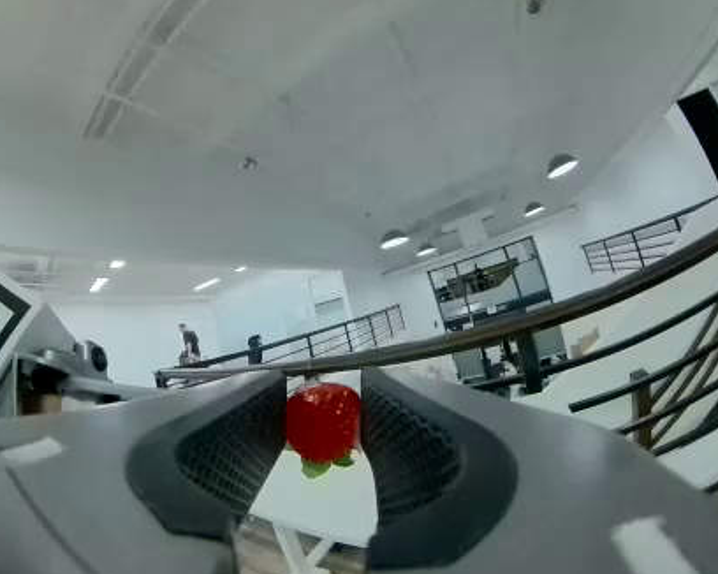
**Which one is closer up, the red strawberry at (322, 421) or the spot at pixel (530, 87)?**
Closer: the red strawberry at (322, 421)

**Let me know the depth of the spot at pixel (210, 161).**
It's roughly 302.2 centimetres from the lens.

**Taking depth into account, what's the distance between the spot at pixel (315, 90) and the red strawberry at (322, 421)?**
That's roughly 343.0 centimetres.

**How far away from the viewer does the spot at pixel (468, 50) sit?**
Depth: 246.6 centimetres.

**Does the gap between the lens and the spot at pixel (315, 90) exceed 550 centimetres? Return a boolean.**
False

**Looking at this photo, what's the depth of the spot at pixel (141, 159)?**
It's about 230.2 centimetres away.

